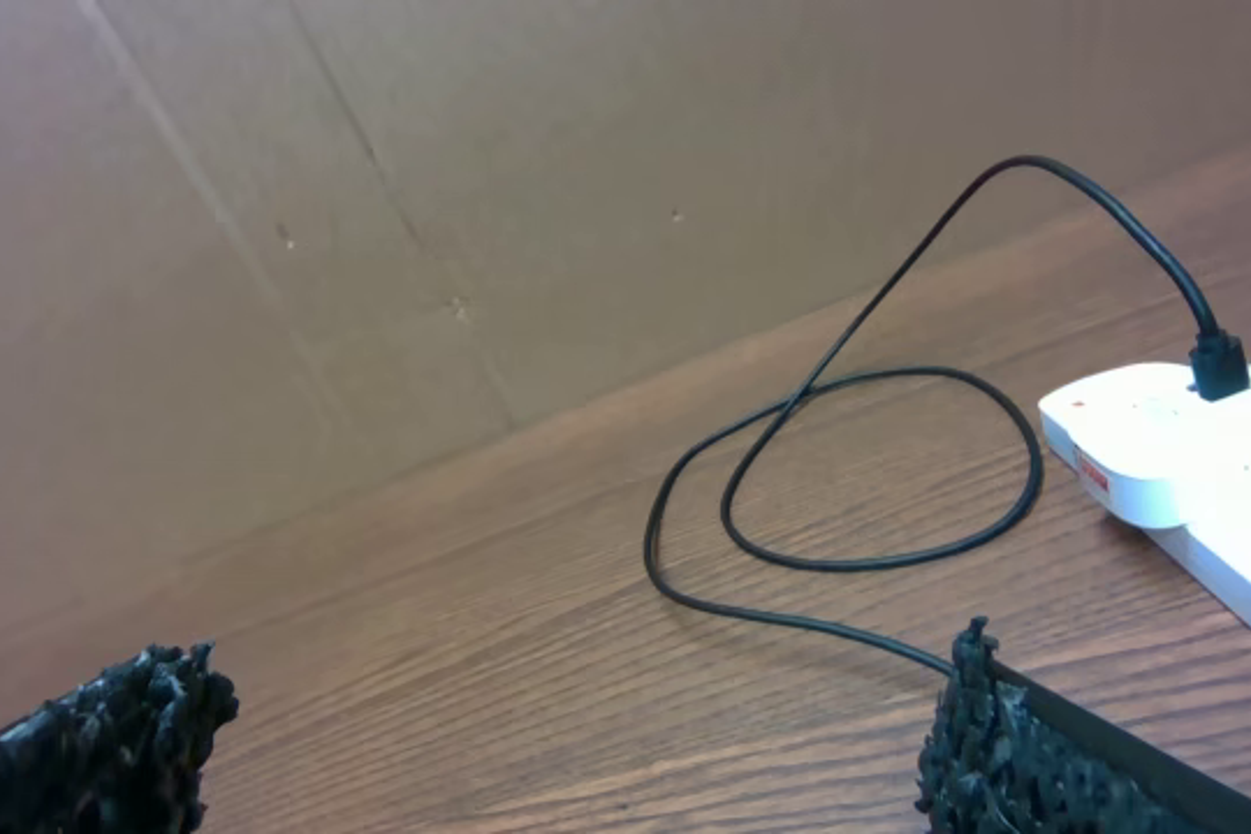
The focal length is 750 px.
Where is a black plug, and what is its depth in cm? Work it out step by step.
Location: (1222, 374)
Edges: (1211, 334), (1226, 395)
Size in the image = √((1226 - 1211)² + (395 - 334)²) = 63 px
True size ≈ 2.2 cm
Distance from the camera = focal length · true size / size in the image = 750 · 2.2 / 63 = 26.2 cm
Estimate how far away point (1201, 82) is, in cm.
52.1
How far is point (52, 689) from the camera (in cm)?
63.0
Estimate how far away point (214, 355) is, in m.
0.657
